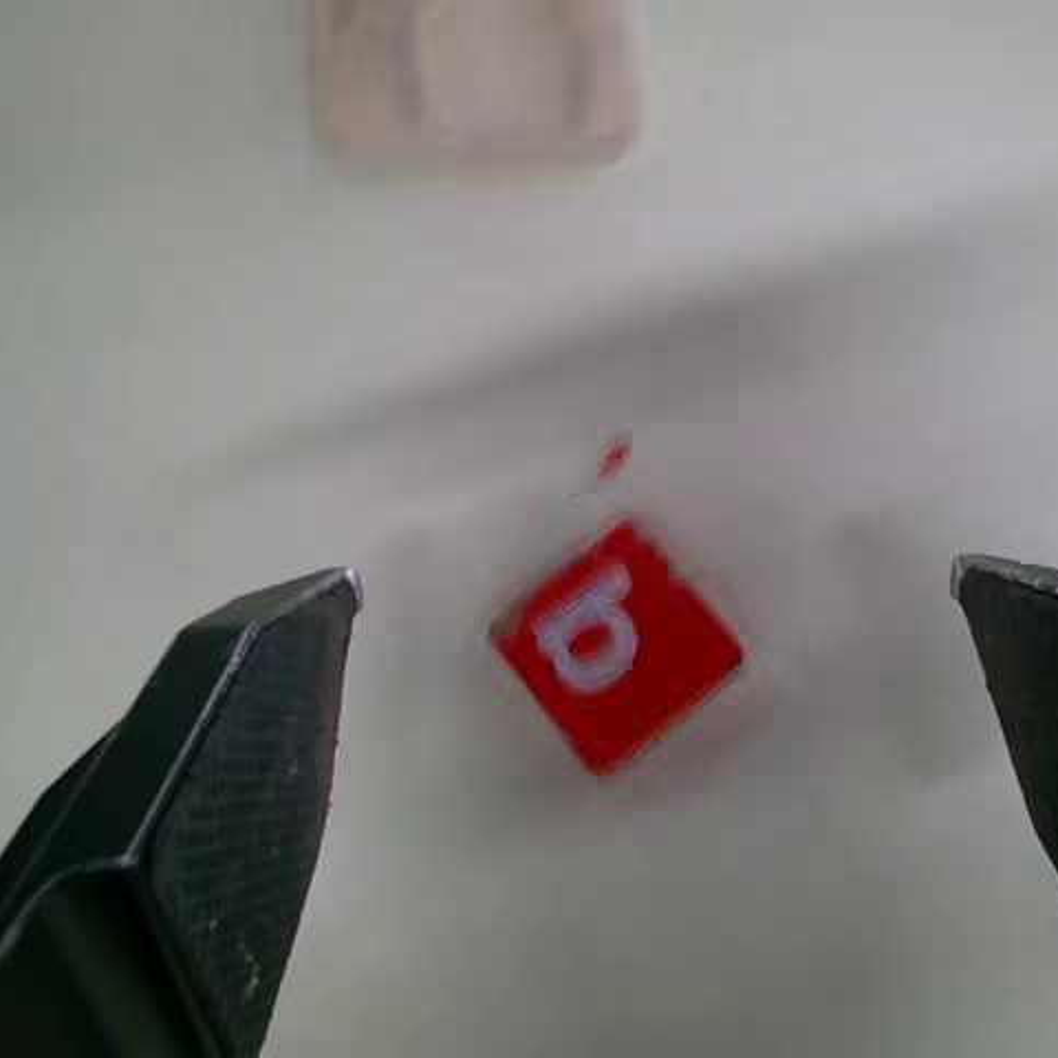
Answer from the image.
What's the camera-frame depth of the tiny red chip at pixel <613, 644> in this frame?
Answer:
0.129 m
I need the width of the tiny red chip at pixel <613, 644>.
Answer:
0.029 m
